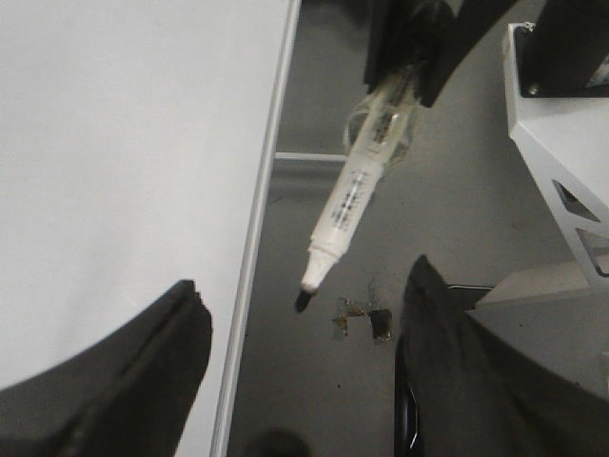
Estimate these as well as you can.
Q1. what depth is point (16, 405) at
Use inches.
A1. 2.5 in

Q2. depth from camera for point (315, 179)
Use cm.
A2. 128.6 cm

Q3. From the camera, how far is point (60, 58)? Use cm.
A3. 33.6 cm

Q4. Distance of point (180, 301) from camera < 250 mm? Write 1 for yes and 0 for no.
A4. 1

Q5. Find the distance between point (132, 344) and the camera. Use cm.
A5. 8.4 cm

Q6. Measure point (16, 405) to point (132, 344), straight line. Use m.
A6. 0.022 m

